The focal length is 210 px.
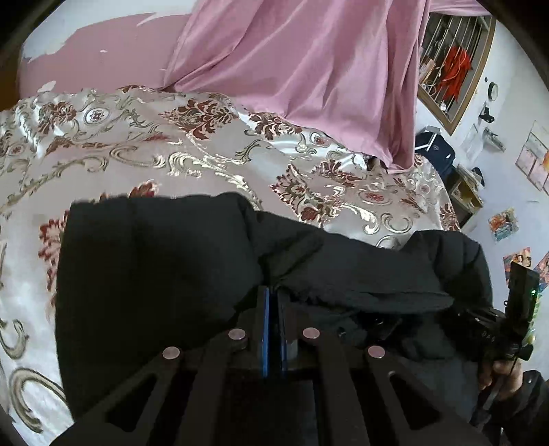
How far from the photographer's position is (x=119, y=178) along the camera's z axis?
0.155 meters

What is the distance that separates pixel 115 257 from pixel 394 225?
357mm

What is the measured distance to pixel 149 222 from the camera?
0.353 feet

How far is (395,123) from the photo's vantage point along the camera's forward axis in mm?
745

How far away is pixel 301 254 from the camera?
145 mm

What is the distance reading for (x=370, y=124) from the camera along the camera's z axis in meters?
0.765

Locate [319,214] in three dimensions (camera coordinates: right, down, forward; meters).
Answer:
(0.073, -0.035, 0.306)

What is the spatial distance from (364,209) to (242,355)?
31.7 centimetres

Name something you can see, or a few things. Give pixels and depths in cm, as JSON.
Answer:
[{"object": "floral bedspread", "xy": [137, 154], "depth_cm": 18.9}]

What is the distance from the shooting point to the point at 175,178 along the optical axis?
0.633 feet

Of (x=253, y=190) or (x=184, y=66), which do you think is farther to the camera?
(x=184, y=66)

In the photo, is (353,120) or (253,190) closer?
(253,190)

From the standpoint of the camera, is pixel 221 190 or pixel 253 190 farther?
pixel 253 190

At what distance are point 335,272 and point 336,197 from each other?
23.9 cm

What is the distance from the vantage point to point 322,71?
606 millimetres

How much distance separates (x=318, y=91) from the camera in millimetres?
661

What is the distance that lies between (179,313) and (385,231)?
305 millimetres

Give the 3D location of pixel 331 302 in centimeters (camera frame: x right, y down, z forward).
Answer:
(4.0, 4.1, 12.9)
